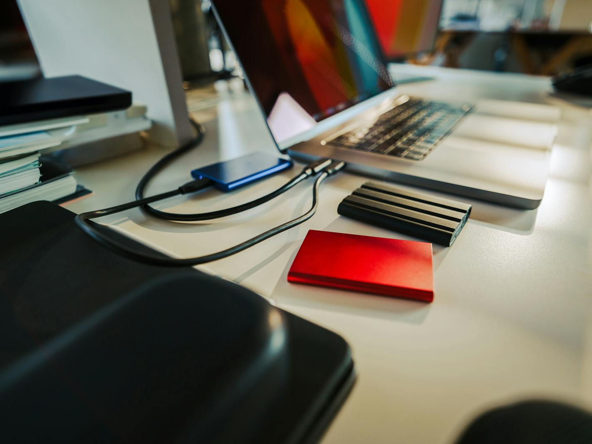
Input: how about the blue external hard drive at 242,170, is it farther than 700 millimetres from the camera
Output: no
Input: please estimate depth for the laptop keyboard at 405,129
Roughly is fine. Don't use digits.
Output: four hundred thirty-one millimetres
Input: What is the distance between the red external hard drive at 365,264 and pixel 570,351, measured point to point? Roughly is fine. Don't use digits.
Output: one hundred eleven millimetres
Input: If you measured straight from the laptop keyboard at 405,129 to pixel 436,372 with a ruler, what would you get? Roughly is fine. Don't use digits.
Output: two hundred eighty-four millimetres
Input: Let me know the depth of the black ribbed external hard drive at 406,212. Roughly is fine. Don't use digits.
Output: two hundred ninety-seven millimetres
Input: the depth at pixel 348,315? Roughly is fine. Don't use digits.
Output: two hundred thirty-two millimetres
Input: Tell me if the black mouse at 588,81 is nearer to the camera than 900 millimetres.
Output: yes
